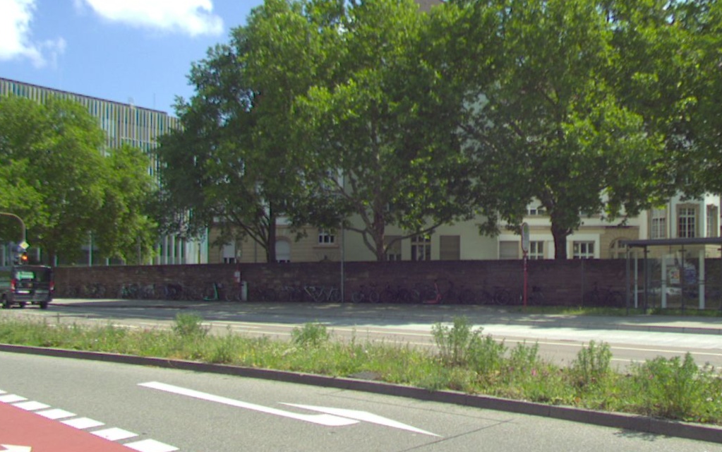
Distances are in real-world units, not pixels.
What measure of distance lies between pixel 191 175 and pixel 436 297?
1447 centimetres

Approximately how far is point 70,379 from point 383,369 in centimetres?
435

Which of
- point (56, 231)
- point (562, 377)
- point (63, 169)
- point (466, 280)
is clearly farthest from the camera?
point (56, 231)

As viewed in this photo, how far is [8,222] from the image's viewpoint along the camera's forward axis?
2151 inches

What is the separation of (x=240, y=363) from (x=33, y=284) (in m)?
31.6

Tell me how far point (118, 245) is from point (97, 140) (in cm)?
882

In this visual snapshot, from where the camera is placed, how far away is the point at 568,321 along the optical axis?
22372 mm

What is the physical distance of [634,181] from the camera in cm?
2456

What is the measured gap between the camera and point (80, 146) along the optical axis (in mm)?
55074

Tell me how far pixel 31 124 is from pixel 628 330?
169 ft

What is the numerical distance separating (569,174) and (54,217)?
4544 centimetres

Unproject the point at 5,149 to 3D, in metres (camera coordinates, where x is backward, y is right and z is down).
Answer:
(-61.33, -28.76, -5.98)

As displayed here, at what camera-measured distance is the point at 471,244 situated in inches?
1853

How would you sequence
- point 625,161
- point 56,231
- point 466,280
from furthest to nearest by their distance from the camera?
point 56,231 → point 466,280 → point 625,161

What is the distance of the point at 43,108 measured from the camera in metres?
59.8

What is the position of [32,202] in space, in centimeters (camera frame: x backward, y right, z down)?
(-5317, -2319, -156)

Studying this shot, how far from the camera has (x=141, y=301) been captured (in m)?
47.9

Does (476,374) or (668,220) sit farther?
(668,220)

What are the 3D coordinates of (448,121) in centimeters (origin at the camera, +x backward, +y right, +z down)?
(-2937, 369, -422)

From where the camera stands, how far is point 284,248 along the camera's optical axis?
63.9m

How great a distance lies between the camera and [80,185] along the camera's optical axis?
184ft

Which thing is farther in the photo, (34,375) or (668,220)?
(668,220)

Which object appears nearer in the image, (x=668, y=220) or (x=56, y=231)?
(x=668, y=220)
